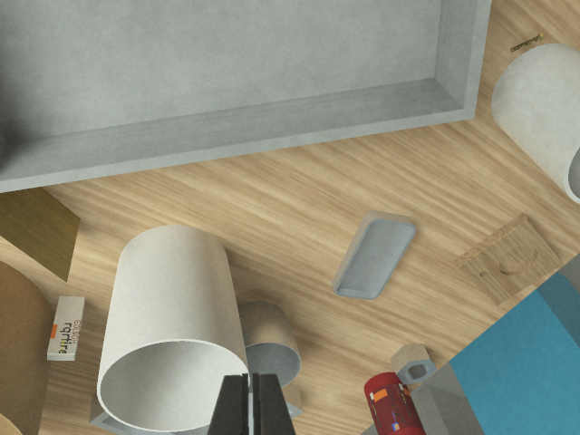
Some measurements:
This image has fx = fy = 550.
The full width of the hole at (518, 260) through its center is 36 millimeters.
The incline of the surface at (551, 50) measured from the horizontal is 90°.
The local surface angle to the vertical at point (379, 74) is 90°.
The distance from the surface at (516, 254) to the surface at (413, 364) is 152 millimeters.
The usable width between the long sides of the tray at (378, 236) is 41 millimeters.
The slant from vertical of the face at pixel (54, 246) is 0°.
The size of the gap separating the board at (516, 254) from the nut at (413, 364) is 84 millimeters.
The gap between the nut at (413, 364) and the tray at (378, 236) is 97 millimeters.
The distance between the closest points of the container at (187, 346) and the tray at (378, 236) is 96 millimeters.
